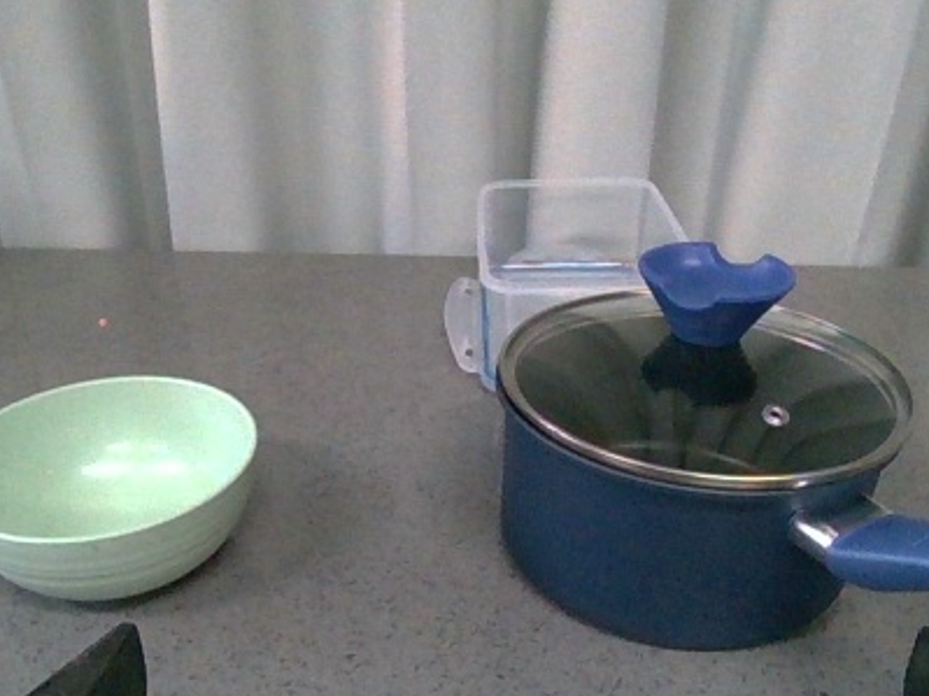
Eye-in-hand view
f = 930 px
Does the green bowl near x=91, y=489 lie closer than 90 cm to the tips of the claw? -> yes
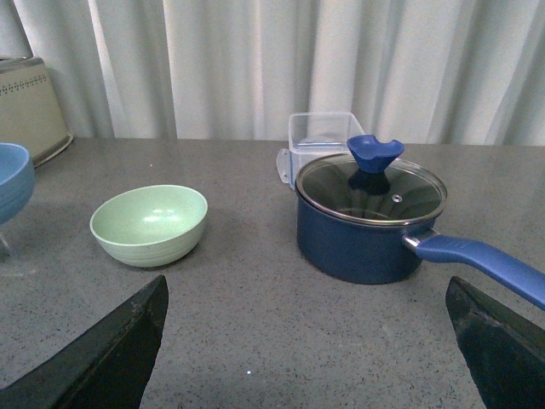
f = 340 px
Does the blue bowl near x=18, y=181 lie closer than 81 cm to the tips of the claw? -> yes
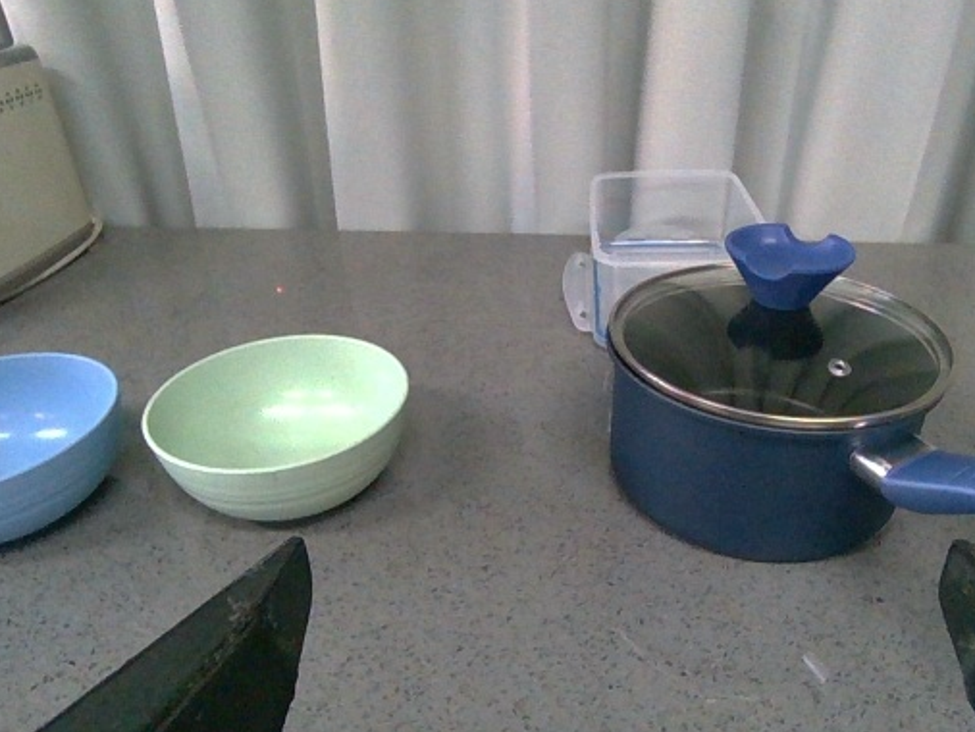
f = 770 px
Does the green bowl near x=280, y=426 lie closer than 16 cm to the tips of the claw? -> no
